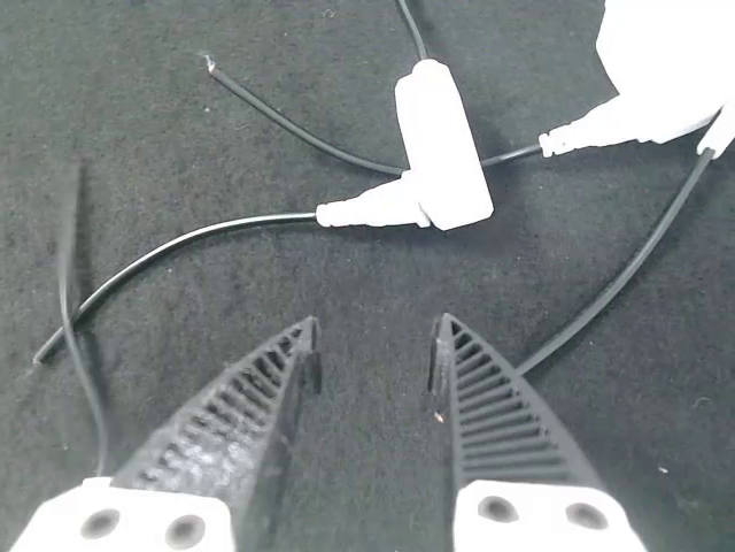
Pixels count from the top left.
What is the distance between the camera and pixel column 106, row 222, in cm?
21.1 centimetres from the camera.

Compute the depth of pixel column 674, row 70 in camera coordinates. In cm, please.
Close to 17.0 centimetres.

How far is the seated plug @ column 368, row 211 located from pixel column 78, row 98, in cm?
approx 14.5 centimetres

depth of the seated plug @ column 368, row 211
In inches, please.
Maybe 7.1 inches.

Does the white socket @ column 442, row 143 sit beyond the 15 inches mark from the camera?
No.

